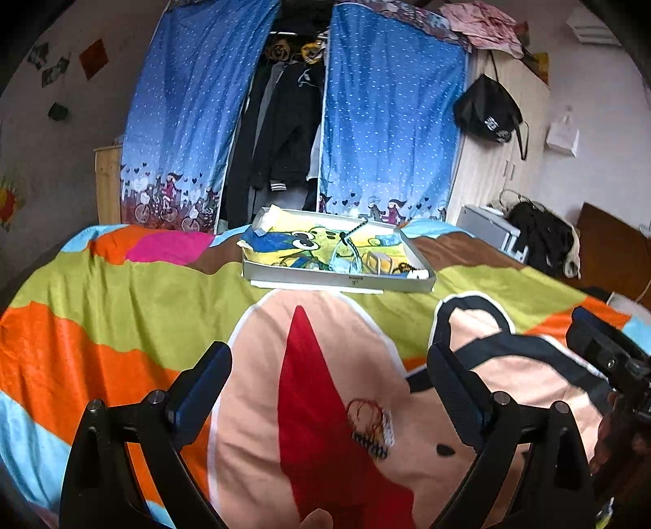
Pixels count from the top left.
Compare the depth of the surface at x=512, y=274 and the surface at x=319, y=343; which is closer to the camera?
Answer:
the surface at x=319, y=343
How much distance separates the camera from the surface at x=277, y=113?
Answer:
88.2 centimetres
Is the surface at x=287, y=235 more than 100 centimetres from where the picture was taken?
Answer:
no
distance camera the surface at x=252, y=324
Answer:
33.4 centimetres
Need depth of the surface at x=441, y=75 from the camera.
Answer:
79.8 centimetres
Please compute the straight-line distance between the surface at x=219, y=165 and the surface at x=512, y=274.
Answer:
114.9 centimetres
